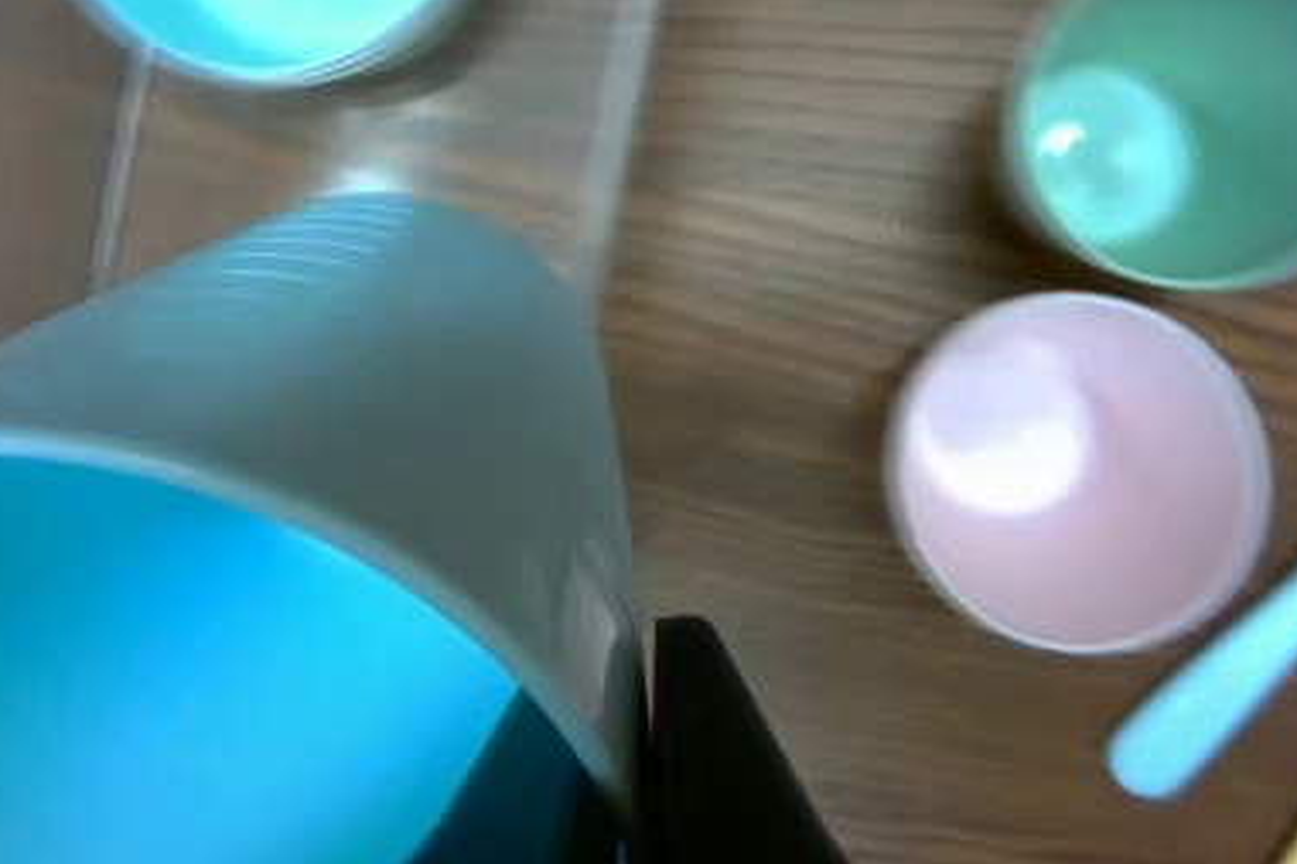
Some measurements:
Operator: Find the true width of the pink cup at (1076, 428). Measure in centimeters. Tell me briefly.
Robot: 7.8 cm or so.
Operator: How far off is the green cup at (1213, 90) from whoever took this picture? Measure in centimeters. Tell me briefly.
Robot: 28.9 cm.
